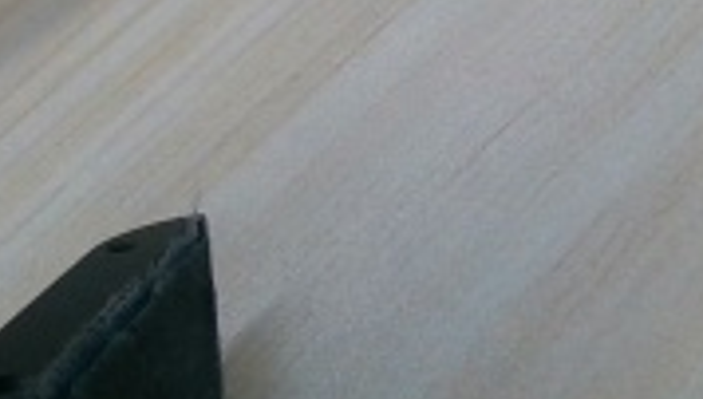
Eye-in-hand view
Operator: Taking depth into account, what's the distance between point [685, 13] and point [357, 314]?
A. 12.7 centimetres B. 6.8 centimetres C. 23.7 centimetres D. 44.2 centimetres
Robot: B.
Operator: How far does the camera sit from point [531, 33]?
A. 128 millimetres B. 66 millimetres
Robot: A.
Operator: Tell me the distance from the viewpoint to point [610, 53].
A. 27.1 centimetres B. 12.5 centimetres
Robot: B.
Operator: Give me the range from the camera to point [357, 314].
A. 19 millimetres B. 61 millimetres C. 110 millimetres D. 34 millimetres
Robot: C.
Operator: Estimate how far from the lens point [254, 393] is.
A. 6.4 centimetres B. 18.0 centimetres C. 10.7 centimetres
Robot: C.
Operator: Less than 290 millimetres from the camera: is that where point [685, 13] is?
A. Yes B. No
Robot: A.
